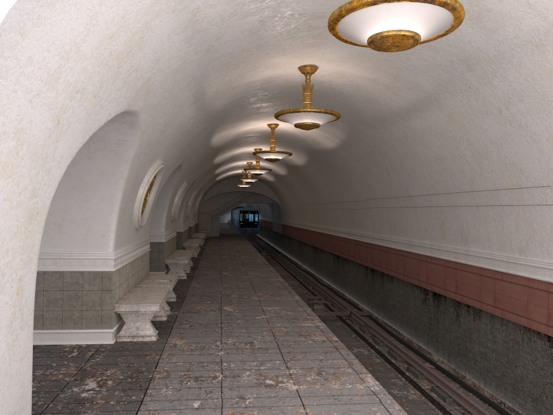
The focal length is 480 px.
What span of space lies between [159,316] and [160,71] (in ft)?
14.6

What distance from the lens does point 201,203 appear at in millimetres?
30885

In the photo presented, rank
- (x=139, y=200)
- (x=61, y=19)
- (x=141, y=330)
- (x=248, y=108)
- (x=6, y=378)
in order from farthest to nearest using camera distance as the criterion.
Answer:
(x=248, y=108) > (x=139, y=200) > (x=141, y=330) > (x=6, y=378) > (x=61, y=19)

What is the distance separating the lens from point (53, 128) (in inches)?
132

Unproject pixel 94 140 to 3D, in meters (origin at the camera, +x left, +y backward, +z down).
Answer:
(2.22, -5.83, -0.81)

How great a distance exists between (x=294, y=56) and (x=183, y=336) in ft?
14.0

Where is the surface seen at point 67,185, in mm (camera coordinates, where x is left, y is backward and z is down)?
(2735, -6258, -293)

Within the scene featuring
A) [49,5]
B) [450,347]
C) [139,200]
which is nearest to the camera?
[49,5]

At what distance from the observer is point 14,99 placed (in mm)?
2669

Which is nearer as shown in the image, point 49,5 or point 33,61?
point 49,5

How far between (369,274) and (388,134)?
5.56 meters

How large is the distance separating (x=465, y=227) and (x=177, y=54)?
224 inches

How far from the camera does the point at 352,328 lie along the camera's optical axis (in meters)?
12.0

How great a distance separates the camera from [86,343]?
6395 mm

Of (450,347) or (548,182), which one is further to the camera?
(450,347)

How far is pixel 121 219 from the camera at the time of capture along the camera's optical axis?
6716mm

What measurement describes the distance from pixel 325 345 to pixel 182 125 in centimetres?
404

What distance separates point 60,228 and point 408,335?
7.79m

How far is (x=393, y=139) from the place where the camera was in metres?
9.22

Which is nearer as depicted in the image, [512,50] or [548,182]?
[512,50]

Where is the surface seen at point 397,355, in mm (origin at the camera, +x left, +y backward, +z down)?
(-2345, -9264, 2867)

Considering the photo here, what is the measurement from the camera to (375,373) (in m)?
8.81

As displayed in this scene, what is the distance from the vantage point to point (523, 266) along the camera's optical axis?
659cm
